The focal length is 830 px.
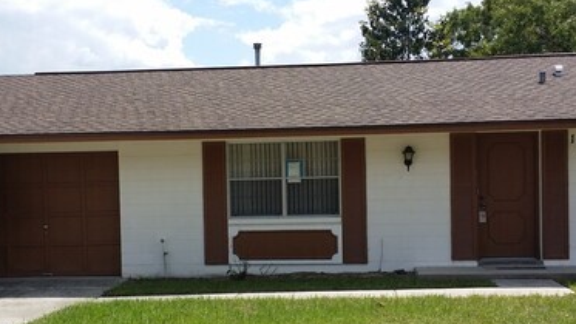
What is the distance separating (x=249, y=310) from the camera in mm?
10435

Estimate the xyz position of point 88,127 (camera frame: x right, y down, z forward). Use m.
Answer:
(-3.42, -0.60, 14.08)

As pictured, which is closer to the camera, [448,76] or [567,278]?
[567,278]

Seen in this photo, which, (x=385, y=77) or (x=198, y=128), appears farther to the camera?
(x=385, y=77)

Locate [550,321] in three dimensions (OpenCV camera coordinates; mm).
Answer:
(2930, 1789, 9331)

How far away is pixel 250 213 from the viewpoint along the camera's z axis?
578 inches

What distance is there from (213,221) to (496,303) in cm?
562

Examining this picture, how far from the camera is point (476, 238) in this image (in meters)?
14.3

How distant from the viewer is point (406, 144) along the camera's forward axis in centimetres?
1444

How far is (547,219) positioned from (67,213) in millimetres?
8395

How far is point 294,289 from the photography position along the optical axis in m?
12.6

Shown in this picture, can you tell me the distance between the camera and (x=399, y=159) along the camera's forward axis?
569 inches

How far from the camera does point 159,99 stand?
52.0 ft

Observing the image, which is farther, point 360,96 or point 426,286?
point 360,96

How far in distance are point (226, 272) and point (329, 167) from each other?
260 centimetres

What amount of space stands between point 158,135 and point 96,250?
2665mm

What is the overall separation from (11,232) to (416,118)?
747 centimetres

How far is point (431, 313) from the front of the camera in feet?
32.7

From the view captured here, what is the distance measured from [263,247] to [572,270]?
5.11m

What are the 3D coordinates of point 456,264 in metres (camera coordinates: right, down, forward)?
(2.87, 1.76, 14.25)

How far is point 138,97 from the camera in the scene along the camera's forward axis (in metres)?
16.0
